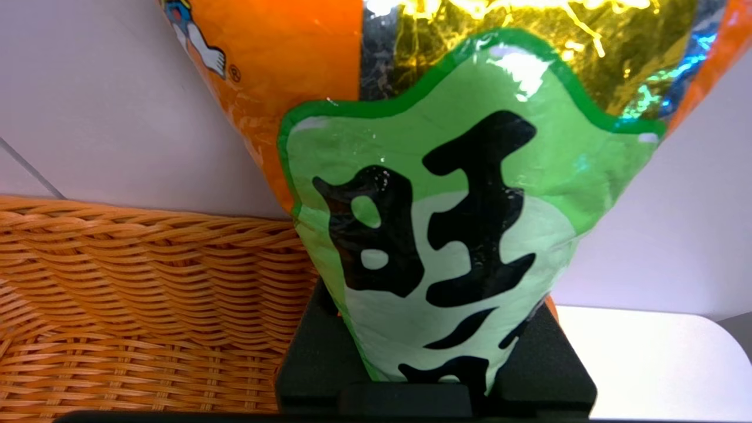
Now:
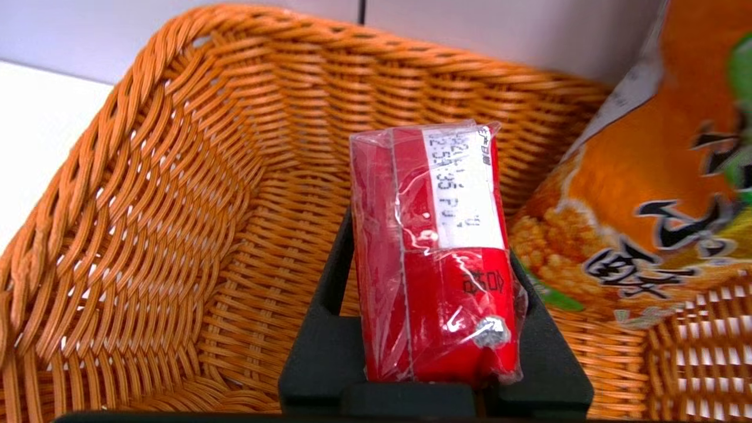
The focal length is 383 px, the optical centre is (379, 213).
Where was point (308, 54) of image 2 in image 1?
[2, 236]
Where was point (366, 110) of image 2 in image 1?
[98, 275]
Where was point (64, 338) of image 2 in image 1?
out of view
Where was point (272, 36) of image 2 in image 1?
out of view
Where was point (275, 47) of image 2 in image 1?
out of view
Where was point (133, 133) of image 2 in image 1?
out of view
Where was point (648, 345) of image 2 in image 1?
out of view
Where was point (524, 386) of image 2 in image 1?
on the gripper
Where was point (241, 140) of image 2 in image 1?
out of view
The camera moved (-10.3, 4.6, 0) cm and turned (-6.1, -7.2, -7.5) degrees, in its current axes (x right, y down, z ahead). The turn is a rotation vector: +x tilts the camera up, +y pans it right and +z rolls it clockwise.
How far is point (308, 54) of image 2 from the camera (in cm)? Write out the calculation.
Match in image 1: (2, 236)
Lens distortion: small
Corrected for the turn = (2, 236) rotated by (6.1, 7.2, 7.5) degrees = (88, 153)
Disparity in x = 88 - 308 = -220 px
Pixels from centre = 88 - 379 = -291 px
Depth = (focal length * move right - pixels from centre * move ahead) / disparity = (383 * (-10.3) - (-291) * 0) / (-220) = (-3944.9 - 0) / (-220) = -3944.9 / (-220) = 17.9 cm
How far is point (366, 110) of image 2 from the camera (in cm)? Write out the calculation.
Match in image 1: (98, 275)
Lens distortion: small
Corrected for the turn = (98, 275) rotated by (6.1, 7.2, 7.5) degrees = (165, 200)
Disparity in x = 165 - 366 = -201 px
Pixels from centre = 165 - 379 = -214 px
Depth = (focal length * move right - pixels from centre * move ahead) / disparity = (383 * (-10.3) - (-214) * 0) / (-201) = (-3944.9 - 0) / (-201) = -3944.9 / (-201) = 19.6 cm
